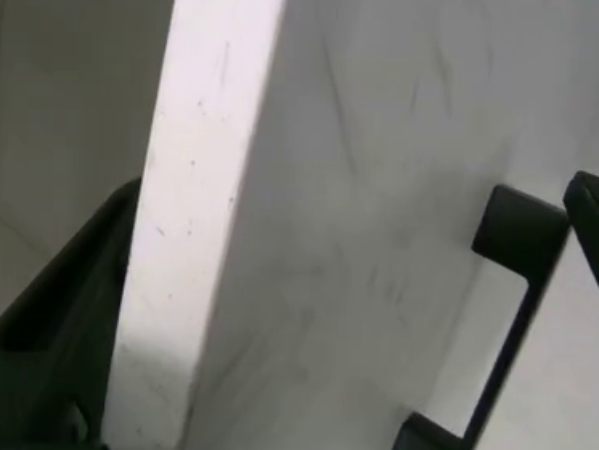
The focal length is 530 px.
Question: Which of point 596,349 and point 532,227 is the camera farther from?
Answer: Point 596,349, it's more distant.

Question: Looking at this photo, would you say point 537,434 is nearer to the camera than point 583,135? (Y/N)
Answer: N.

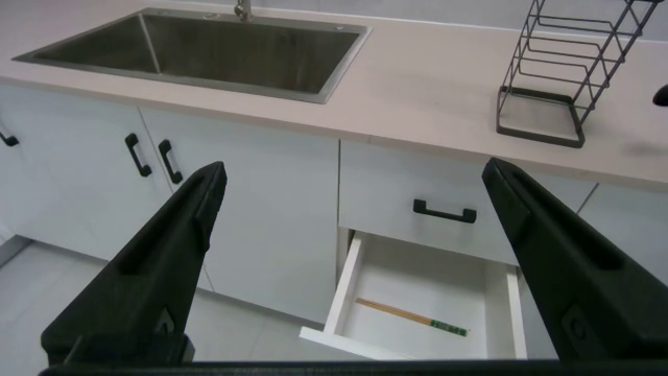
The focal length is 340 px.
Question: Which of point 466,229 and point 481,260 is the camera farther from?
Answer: Point 481,260, it's more distant.

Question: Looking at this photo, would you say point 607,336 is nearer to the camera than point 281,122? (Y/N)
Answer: Y.

